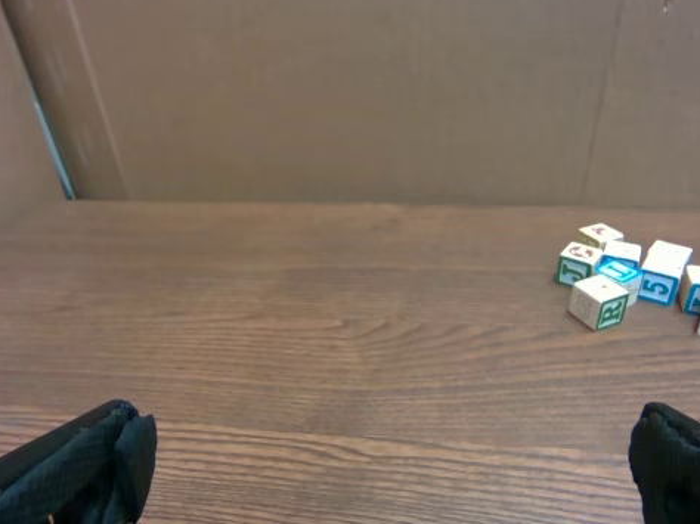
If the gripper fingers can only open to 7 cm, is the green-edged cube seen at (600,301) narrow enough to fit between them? Yes
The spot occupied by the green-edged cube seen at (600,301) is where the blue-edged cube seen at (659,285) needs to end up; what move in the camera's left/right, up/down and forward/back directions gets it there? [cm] Left: 7 cm, down: 1 cm, back: 3 cm
